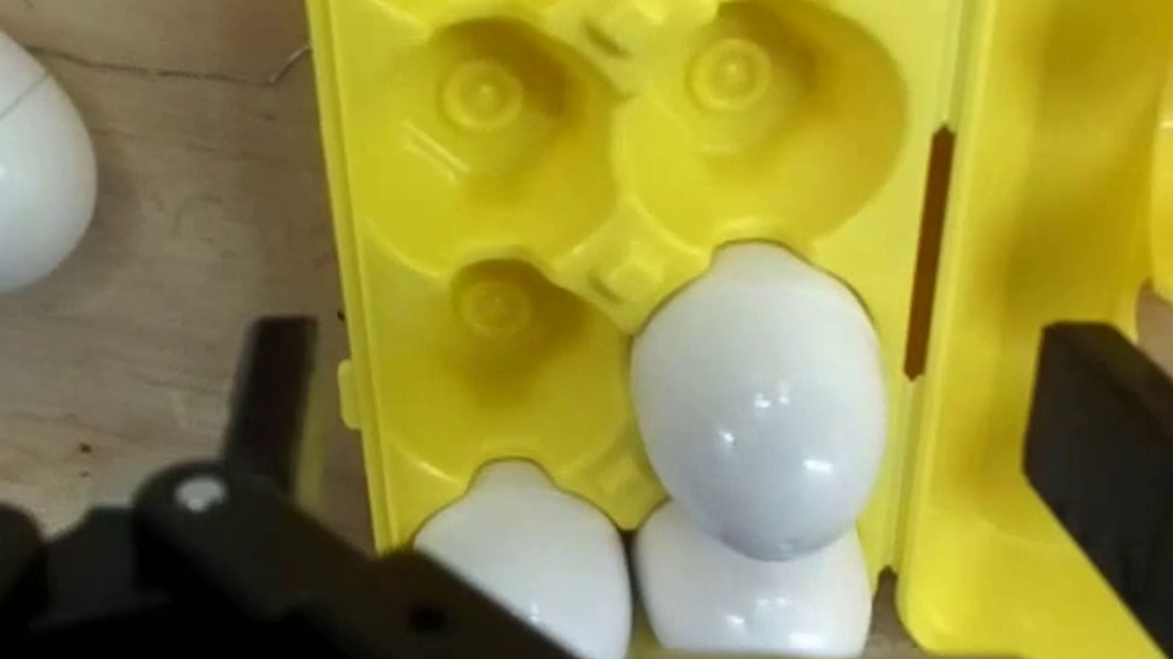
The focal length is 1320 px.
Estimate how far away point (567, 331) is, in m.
0.27
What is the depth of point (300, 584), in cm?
9.7
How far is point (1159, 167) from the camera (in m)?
0.25
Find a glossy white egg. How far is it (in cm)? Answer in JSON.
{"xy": [757, 352], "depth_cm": 22.6}
